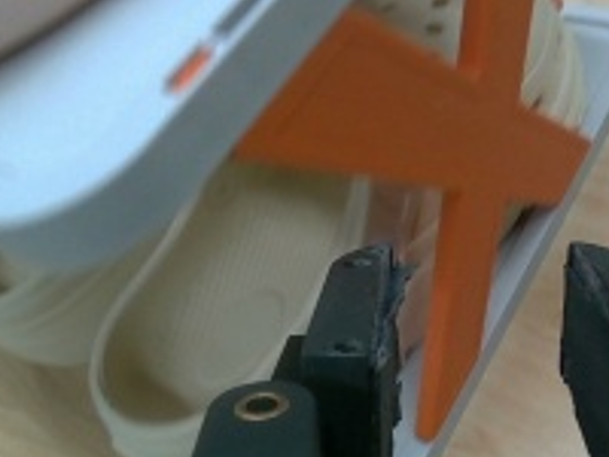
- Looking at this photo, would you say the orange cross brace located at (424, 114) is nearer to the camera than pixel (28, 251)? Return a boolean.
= False
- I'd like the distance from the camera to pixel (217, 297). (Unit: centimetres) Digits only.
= 25.1
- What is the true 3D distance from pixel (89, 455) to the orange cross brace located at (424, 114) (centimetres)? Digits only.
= 21.4
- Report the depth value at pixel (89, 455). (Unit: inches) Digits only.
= 11.4
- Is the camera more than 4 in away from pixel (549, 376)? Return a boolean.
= True
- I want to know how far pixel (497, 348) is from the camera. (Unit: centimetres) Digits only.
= 24.2
